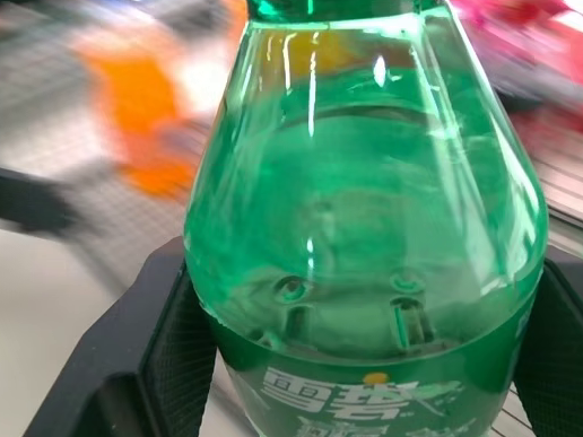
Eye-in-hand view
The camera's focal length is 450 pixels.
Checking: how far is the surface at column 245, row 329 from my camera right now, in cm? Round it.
Around 6 cm.
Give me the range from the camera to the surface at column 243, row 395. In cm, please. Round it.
It's roughly 7 cm from the lens.
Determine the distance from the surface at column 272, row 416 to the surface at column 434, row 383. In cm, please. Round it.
About 3 cm, straight-line.
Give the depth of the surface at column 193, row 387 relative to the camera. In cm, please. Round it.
Looks like 7 cm.
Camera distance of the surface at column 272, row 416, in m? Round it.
Somewhere near 0.07 m.
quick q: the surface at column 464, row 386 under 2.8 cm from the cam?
No
